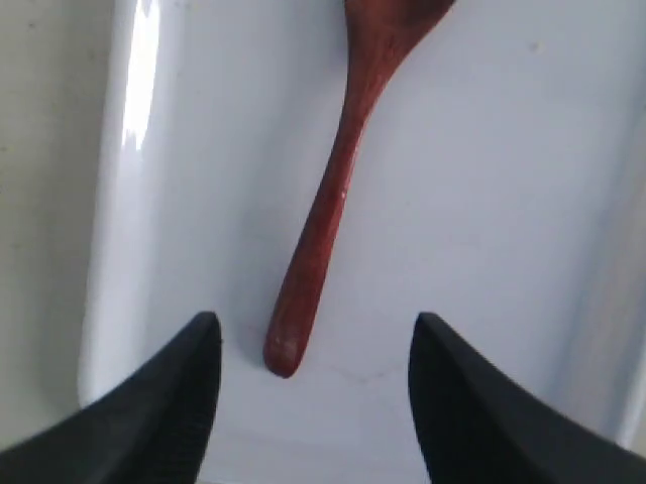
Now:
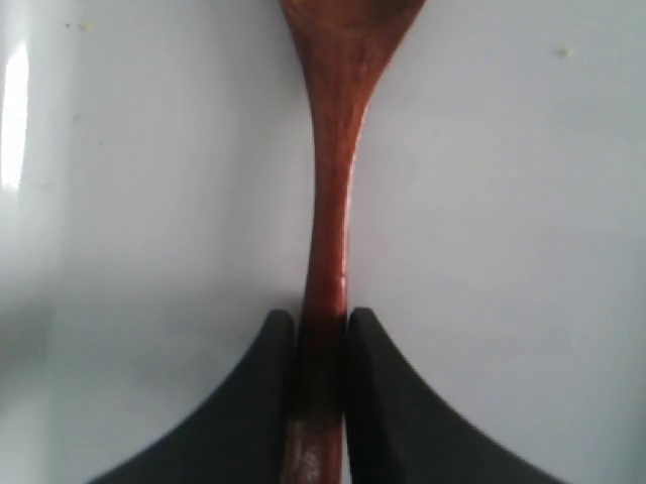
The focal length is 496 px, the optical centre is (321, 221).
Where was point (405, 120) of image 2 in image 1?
[411, 93]
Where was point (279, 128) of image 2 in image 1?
[319, 95]
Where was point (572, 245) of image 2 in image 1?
[525, 187]
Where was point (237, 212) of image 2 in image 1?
[286, 156]
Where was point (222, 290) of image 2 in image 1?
[273, 212]
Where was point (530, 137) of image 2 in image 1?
[500, 108]
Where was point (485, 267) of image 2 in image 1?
[462, 201]
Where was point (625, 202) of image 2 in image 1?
[564, 157]
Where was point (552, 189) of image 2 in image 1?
[513, 146]
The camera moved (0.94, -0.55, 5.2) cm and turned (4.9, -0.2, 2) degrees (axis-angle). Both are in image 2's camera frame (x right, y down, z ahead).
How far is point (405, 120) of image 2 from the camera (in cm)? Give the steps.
Match in image 1: (411, 93)
Lens distortion: small
Without the rotation = (411, 93) rotated by (-4.9, 0.2, -2) degrees = (407, 134)
Shift in y = 134 - 120 = 14 px
Pixels from centre = 134 - 221 = -87 px
Depth = (focal length * move down - pixels from centre * move ahead) / shift = (496 * (-0.55) - (-87) * 5.2) / 14 = (-272.8 - (-452.4)) / 14 = 179.6 / 14 = 12.8 cm
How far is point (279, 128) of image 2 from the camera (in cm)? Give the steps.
Match in image 1: (319, 95)
Lens distortion: small
Without the rotation = (319, 95) rotated by (-4.9, 0.2, -2) degrees = (317, 139)
Shift in x = 317 - 279 = 38 px
Pixels from centre = 317 - 321 = -4 px
Depth = (focal length * move right - pixels from centre * move ahead) / shift = (496 * 0.94 - (-4) * 5.2) / 38 = (466.24 - (-20.8)) / 38 = 487.04 / 38 = 12.8 cm
